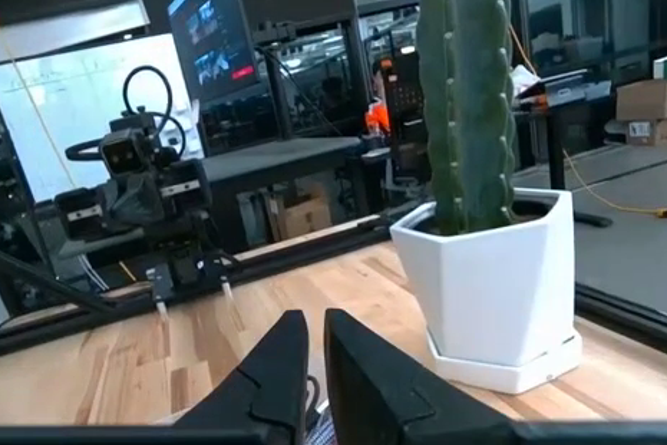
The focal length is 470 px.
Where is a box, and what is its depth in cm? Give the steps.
Location: (653, 101)
Opposite edges: (653, 80), (656, 120)
Size in pixels = √((656 − 653)² + (120 − 80)²) = 40 px
Actual size ≈ 36.9 cm
Depth = focal length × actual size ÷ size in pixels = 470 × 36.9 ÷ 40 = 433.6 cm
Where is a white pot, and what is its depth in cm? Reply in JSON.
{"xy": [489, 276], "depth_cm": 35.5}
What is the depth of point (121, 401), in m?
0.517
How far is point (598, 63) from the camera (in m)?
4.634
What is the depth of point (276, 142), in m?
1.750
